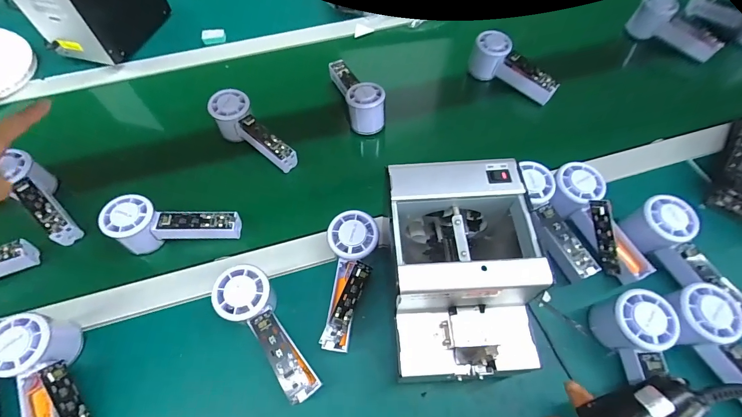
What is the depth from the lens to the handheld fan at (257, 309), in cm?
37.0
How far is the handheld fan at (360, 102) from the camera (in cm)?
56.6
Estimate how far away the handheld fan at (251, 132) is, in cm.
52.6
